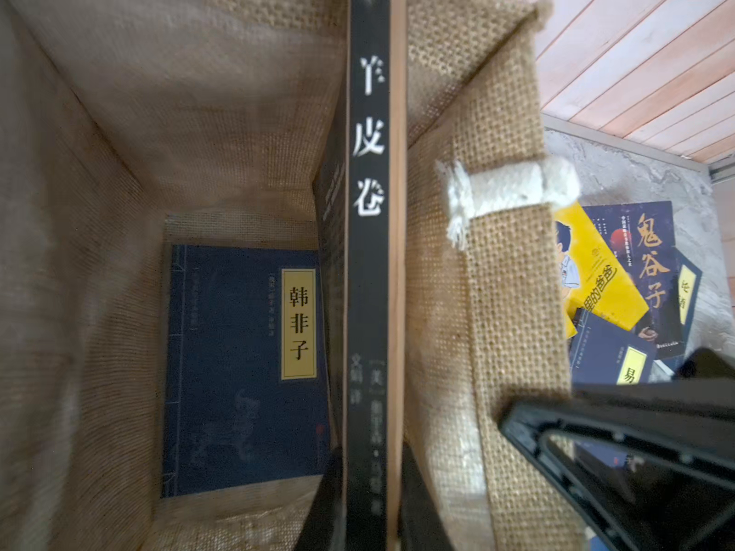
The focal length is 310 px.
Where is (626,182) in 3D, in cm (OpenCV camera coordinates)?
(41.0, -13.6, 48.4)

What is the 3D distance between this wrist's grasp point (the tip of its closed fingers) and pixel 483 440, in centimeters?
3.9

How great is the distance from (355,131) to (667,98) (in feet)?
2.007

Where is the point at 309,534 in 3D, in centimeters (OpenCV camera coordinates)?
(-1.1, 4.8, 6.0)

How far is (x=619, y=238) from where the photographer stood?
16.65 inches

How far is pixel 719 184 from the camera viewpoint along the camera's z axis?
59.6 centimetres

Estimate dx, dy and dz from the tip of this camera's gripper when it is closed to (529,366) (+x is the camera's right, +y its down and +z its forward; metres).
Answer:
(0.050, -0.026, 0.002)

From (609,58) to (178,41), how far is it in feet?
1.608

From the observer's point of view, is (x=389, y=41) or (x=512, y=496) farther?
(x=512, y=496)

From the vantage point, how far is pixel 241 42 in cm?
9.6

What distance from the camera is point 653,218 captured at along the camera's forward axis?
16.93 inches

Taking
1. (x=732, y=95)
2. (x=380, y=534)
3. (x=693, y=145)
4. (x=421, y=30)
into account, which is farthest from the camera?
(x=693, y=145)

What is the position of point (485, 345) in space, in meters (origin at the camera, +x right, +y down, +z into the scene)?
(0.040, 0.022, 0.103)

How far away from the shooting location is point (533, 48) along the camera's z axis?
0.087 metres

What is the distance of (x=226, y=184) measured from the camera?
0.662 ft

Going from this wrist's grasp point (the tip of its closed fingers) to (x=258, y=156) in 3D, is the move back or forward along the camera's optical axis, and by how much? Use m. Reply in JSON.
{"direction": "forward", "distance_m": 0.074}

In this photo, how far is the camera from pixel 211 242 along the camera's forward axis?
9.96 inches

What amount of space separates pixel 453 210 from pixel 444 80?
0.135 feet

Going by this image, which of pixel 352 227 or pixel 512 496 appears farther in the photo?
pixel 512 496

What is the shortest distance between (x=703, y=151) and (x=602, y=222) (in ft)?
1.171

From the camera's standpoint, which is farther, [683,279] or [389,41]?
[683,279]

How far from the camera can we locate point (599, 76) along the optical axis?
0.405 metres

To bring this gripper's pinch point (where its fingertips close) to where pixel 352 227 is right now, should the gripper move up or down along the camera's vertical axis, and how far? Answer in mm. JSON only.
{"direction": "up", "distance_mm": 62}

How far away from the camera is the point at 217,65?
4.15 inches

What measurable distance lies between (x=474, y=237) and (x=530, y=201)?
0.74 inches

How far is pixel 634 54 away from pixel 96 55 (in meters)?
0.527

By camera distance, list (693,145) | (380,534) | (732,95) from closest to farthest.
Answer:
(380,534) < (732,95) < (693,145)
